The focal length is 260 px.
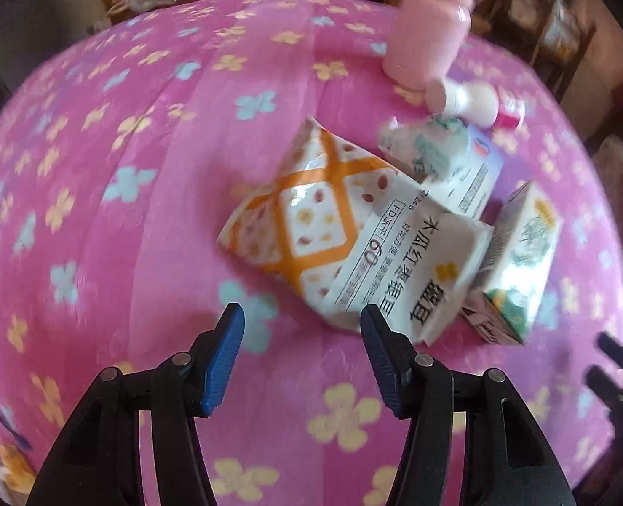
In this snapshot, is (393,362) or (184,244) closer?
(393,362)

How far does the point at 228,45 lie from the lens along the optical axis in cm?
22.4

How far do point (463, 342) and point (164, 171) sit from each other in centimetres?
23.3

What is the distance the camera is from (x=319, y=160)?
125 mm

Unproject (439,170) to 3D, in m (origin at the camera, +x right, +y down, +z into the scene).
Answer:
(0.081, -0.051, 0.142)

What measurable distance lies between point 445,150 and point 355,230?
80mm

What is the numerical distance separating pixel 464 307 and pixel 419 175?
8.8 centimetres

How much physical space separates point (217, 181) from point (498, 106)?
256 millimetres

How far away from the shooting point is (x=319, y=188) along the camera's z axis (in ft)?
0.41

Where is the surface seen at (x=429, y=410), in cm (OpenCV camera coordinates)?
(3.2, 4.2, 5.4)

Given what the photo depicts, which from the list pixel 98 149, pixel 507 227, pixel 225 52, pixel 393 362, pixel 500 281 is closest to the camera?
pixel 393 362

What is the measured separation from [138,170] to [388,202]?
176mm

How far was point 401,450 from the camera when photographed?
0.368ft

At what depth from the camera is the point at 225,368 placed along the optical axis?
0.08 meters

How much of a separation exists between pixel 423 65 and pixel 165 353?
30.3 cm

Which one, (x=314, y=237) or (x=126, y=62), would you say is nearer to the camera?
(x=314, y=237)

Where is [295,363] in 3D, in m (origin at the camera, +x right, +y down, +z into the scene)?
(-0.008, 0.057, 0.127)

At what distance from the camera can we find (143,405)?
60 mm

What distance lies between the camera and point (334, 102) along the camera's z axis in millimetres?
193

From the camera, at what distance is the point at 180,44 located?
228mm

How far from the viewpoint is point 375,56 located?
232 mm

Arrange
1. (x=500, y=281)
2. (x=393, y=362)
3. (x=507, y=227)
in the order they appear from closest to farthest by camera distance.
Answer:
(x=393, y=362) → (x=500, y=281) → (x=507, y=227)

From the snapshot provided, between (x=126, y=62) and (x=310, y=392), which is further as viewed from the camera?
(x=126, y=62)
